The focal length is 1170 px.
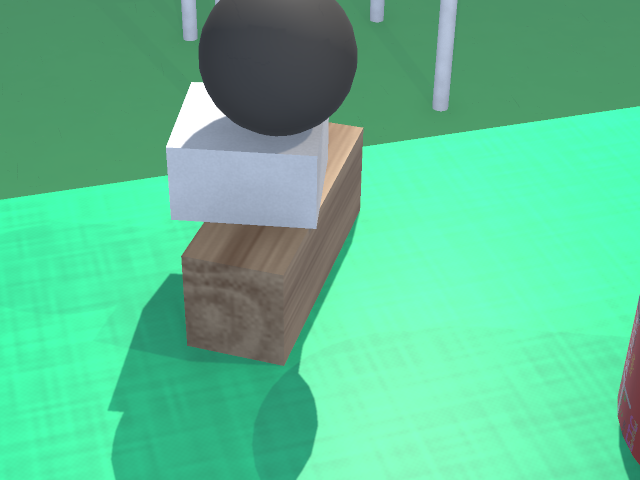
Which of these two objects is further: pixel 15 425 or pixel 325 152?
pixel 325 152

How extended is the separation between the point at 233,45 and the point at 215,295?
6.9 cm

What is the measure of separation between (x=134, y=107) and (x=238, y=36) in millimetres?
1785

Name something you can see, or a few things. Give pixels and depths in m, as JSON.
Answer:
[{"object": "ball", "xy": [277, 62], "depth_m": 0.294}]

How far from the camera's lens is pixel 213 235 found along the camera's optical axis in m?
0.32

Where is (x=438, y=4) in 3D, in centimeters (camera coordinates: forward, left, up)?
(242.5, -24.6, 48.9)

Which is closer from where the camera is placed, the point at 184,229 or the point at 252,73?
the point at 252,73

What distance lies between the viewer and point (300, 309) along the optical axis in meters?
0.34

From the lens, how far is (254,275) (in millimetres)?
312

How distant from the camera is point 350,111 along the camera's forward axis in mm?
2044

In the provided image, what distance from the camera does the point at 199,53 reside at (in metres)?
0.31

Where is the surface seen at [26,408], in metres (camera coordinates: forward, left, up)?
(0.312, 0.078, -0.045)

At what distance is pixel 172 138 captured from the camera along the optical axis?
0.32 m

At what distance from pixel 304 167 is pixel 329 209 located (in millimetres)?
35

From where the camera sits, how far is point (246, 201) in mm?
324

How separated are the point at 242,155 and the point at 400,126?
170.3cm

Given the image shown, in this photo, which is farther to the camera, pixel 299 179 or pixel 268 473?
pixel 299 179

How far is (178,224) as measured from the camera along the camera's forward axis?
384mm
